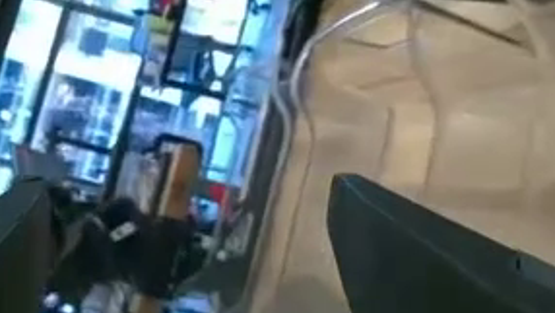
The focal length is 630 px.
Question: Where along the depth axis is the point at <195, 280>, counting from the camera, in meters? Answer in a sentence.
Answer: The camera sees the point at <195, 280> at a depth of 0.756 m.

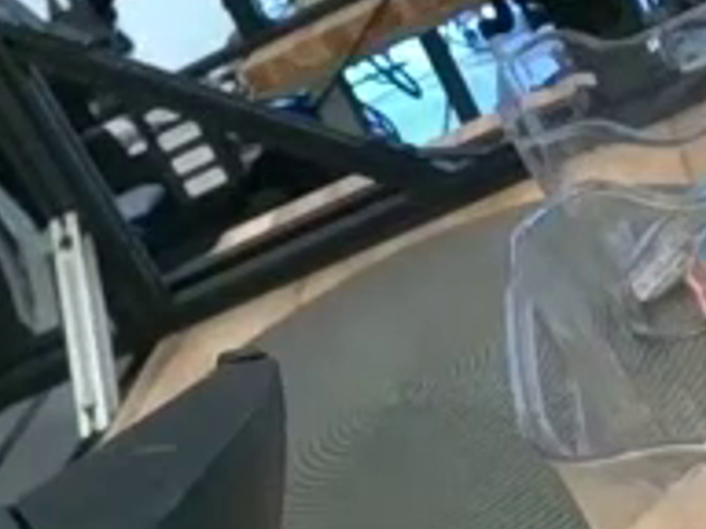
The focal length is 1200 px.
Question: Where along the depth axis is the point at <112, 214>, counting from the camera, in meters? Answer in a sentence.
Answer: The camera sees the point at <112, 214> at a depth of 0.819 m.

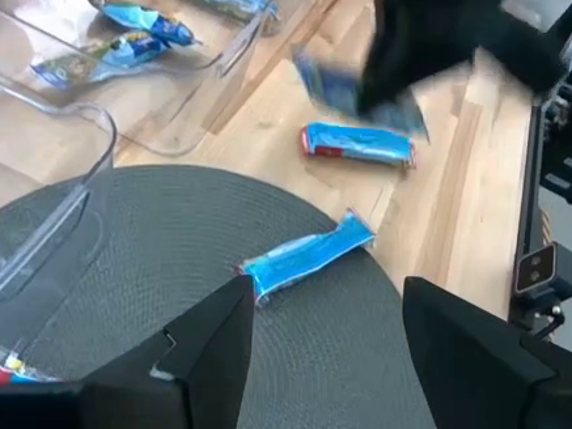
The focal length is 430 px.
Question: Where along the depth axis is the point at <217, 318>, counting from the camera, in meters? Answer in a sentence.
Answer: The camera sees the point at <217, 318> at a depth of 0.079 m.

